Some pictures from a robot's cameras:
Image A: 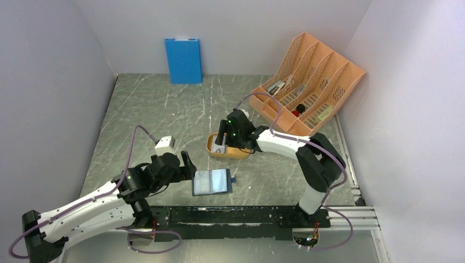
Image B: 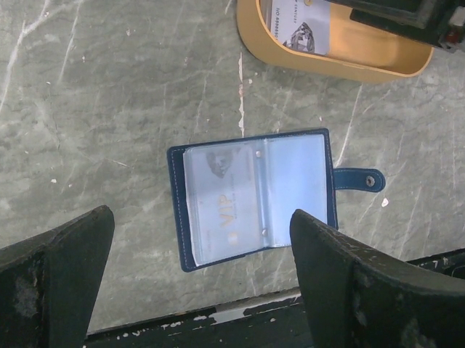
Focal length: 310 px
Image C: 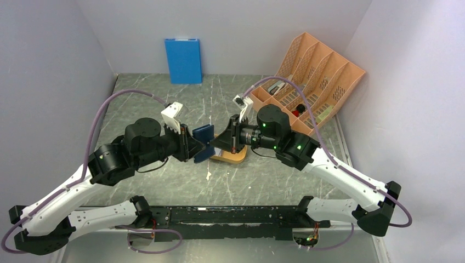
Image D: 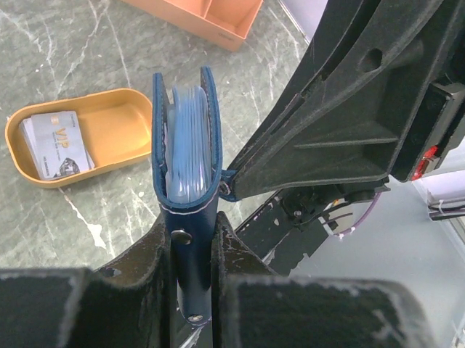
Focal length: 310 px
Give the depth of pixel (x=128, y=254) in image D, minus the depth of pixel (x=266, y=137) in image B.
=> -19.4 cm
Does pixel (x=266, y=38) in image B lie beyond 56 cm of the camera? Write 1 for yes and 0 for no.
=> 0
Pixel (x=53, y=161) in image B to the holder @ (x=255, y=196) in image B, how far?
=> 15.9 cm
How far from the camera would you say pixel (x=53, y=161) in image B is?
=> 21.3 cm
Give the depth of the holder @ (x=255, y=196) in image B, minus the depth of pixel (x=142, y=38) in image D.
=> -24.6 cm
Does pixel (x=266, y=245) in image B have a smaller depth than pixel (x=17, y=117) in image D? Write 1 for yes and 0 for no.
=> 1
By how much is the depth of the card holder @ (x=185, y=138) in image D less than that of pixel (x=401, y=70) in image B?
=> 21.6 cm
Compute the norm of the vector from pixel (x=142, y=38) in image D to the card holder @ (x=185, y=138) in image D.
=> 48.8 cm
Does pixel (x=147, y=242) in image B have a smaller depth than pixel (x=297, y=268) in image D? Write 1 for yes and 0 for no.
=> 1
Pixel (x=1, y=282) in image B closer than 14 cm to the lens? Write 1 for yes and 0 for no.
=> 1
